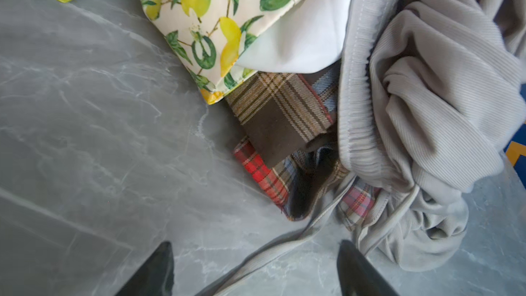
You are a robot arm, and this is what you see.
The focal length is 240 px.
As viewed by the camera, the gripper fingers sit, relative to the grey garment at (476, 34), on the left.
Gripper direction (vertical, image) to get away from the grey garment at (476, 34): down.
